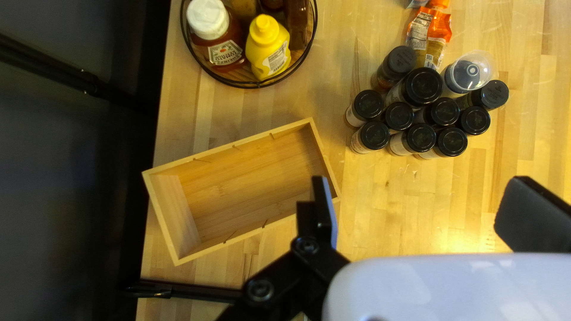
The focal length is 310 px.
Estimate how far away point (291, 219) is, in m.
0.49
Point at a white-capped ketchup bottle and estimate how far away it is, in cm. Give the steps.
Location: (208, 36)
Edges: (192, 42), (239, 25)
Span in pixels = sqrt((239 - 192)^2 + (42 - 25)^2) = 50 px
Actual span ≈ 7.2 cm
Distance = focal length * actual span / span in pixels = 310 * 7.2 / 50 = 44.6 cm
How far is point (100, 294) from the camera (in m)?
0.68
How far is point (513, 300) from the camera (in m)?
0.07
